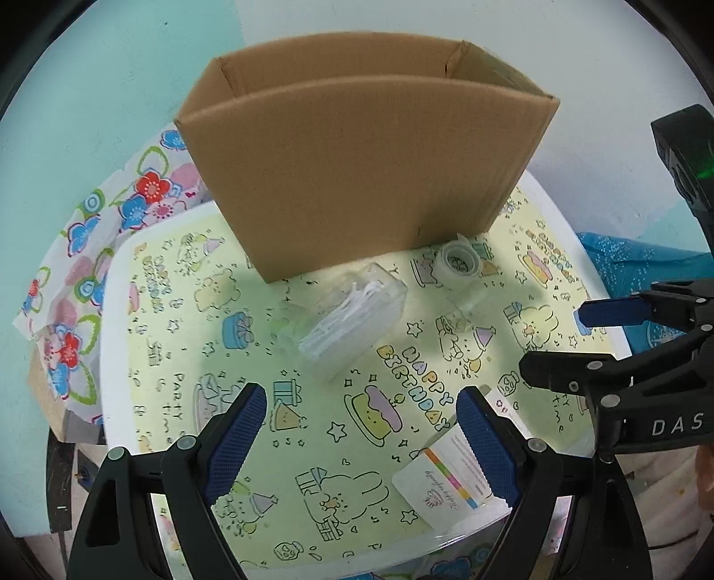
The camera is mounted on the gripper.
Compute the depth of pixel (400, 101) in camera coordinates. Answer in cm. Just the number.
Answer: 10
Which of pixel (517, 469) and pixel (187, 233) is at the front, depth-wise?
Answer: pixel (517, 469)
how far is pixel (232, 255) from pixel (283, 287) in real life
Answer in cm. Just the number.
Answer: 7
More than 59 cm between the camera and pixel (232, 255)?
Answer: No
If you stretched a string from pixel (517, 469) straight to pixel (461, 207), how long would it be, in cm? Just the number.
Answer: 19
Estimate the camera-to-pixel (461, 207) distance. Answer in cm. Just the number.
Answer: 19
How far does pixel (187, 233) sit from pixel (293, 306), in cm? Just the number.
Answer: 16
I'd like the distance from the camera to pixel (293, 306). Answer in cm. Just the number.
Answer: 23
